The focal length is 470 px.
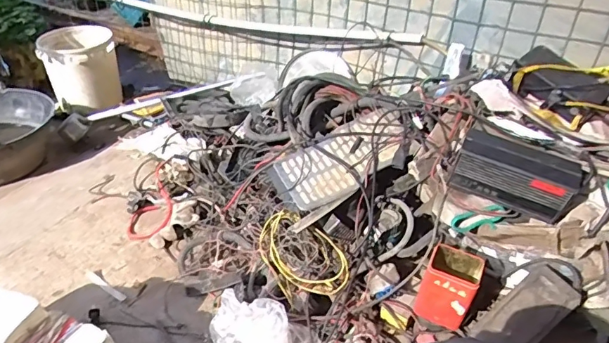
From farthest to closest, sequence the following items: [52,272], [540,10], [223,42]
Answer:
[223,42] > [52,272] > [540,10]

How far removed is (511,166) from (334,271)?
0.392m

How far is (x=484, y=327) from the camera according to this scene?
803mm

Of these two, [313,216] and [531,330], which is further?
[313,216]

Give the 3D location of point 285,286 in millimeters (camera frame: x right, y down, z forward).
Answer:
(-36, 220, 899)

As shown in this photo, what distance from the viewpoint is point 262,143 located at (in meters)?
1.206

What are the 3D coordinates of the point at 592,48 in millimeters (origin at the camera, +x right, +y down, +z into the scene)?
(528, -225, 860)

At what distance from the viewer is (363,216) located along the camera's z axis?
959mm

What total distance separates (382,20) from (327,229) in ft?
1.802

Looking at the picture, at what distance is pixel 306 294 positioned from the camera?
2.893ft

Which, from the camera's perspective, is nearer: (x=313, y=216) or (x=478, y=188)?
(x=478, y=188)

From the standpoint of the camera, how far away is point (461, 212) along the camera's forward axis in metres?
0.803

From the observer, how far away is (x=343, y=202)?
93.9 centimetres

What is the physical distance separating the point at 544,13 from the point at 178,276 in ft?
2.905

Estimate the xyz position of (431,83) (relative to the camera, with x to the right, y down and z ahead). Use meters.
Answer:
(0.283, -0.197, 1.046)

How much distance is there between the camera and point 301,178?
0.952 meters

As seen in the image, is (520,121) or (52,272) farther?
(52,272)

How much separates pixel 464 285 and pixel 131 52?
5.563 ft

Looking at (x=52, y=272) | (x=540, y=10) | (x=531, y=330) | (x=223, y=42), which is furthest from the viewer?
(x=223, y=42)

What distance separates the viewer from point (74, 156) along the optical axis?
4.769 feet

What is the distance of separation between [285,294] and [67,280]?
18.73 inches

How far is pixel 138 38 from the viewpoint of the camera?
200.2cm

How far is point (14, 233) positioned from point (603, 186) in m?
1.263
